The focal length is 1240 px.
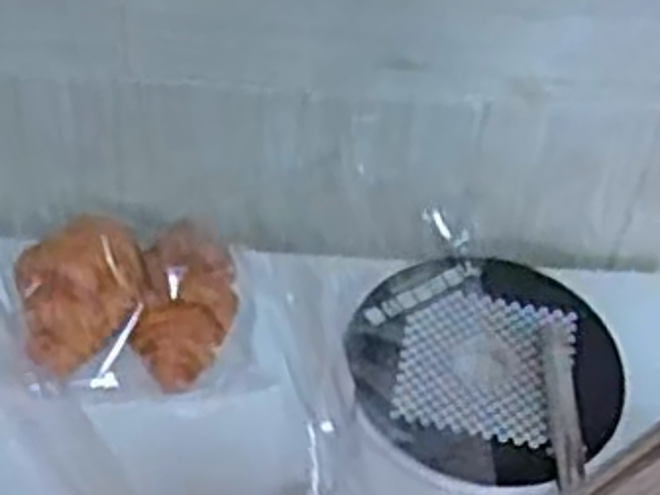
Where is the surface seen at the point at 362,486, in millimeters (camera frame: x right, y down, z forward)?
(19, 138, 721)

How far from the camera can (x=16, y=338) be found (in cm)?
76.6

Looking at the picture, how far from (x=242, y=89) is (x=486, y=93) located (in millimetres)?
154

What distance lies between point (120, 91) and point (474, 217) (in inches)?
10.25

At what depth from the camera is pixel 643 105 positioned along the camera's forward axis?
0.792 metres

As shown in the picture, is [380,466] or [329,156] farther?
[329,156]

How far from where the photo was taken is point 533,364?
801 millimetres

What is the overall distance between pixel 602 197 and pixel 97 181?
347 millimetres

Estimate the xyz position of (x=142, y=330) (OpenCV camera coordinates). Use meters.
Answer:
(-0.119, 0.053, 0.786)

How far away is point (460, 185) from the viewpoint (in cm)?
84.7

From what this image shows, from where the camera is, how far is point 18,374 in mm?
754

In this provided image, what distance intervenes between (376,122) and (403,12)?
0.090 metres

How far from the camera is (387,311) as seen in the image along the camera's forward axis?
0.818 meters

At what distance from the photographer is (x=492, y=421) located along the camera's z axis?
77.2cm

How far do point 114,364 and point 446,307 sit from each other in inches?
8.69

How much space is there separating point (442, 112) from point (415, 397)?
0.599 ft

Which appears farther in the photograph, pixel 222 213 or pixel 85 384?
pixel 222 213

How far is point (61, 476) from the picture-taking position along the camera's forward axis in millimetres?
716

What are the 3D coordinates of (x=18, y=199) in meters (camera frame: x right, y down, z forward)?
(-0.211, -0.033, 0.841)

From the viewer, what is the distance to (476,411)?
0.776 m
